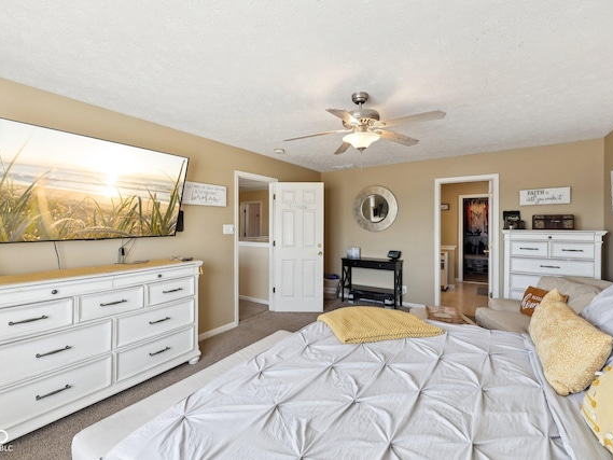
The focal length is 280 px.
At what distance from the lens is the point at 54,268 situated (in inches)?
89.5

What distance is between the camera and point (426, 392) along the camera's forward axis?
1.22 metres

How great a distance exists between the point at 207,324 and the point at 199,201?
58.5 inches

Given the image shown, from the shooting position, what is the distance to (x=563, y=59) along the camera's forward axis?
5.78ft

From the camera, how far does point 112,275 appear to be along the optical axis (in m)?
2.21

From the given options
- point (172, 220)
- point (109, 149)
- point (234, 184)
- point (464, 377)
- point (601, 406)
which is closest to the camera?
point (601, 406)

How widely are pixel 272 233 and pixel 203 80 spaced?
8.95 ft

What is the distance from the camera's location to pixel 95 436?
48.6 inches

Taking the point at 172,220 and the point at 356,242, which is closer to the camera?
the point at 172,220

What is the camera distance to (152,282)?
8.12 ft

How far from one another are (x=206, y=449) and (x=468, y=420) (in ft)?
3.02

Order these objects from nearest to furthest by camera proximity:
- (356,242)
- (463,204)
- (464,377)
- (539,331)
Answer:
(464,377)
(539,331)
(356,242)
(463,204)

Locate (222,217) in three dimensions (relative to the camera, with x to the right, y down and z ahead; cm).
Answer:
(-107, -17, 363)

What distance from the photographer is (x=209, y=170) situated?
343 centimetres

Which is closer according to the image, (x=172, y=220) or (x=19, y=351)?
(x=19, y=351)

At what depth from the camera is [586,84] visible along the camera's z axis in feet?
6.75

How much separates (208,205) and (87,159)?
131cm

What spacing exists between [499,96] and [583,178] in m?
2.29

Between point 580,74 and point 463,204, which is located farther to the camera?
point 463,204

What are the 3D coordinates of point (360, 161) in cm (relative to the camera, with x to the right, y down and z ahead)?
(86, -111, 456)

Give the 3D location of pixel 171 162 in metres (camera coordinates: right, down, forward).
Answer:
(-1.33, -0.67, 2.82)

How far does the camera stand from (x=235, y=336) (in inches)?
138

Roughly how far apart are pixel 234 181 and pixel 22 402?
108 inches
